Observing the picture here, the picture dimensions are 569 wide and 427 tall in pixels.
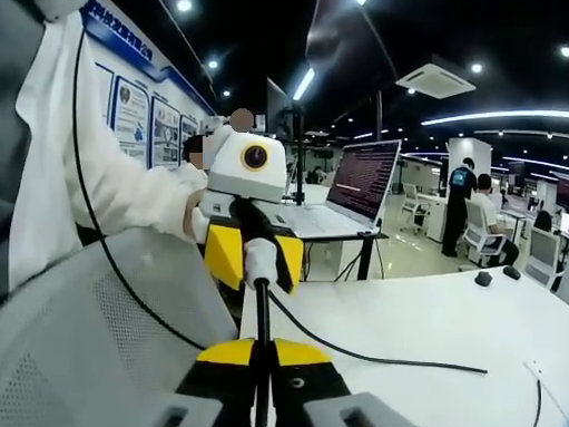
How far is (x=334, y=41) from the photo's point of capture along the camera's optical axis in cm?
55.0

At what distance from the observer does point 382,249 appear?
3187mm

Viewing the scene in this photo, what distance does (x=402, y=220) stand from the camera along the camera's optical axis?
446.8 cm

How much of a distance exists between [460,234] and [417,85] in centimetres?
225.1

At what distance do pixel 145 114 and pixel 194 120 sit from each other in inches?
70.38

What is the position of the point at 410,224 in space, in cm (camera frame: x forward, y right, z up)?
(423.7, 252.4, -16.9)

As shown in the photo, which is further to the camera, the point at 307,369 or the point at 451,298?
the point at 451,298

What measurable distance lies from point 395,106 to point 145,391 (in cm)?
560.5

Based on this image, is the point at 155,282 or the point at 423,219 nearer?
the point at 155,282

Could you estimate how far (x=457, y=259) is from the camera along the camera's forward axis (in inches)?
109.38

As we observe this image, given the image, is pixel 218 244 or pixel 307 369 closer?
pixel 307 369

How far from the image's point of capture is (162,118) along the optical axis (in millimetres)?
2502

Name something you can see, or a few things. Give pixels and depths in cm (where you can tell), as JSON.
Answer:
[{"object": "gland", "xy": [258, 261], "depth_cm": 14.3}, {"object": "cable", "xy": [264, 318]}]

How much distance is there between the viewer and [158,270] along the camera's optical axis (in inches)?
10.56

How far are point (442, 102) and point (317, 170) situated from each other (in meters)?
3.149

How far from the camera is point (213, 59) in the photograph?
3.155 metres

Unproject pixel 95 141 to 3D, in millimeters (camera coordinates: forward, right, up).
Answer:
(231, -251, 107)

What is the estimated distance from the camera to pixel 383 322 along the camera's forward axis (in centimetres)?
42.7
